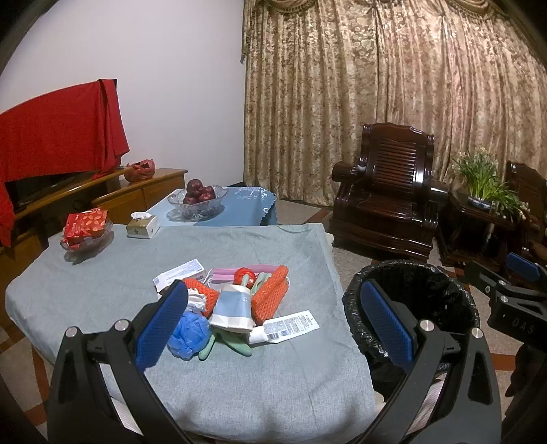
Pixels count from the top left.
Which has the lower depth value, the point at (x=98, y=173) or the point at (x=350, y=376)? the point at (x=350, y=376)
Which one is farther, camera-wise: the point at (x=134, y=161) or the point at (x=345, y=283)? the point at (x=134, y=161)
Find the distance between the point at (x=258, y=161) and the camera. approx. 105.0 inches
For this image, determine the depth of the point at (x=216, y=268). approx. 20.9 inches
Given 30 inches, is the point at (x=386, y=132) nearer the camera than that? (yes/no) no
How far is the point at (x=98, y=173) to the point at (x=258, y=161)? approx. 78.9 inches
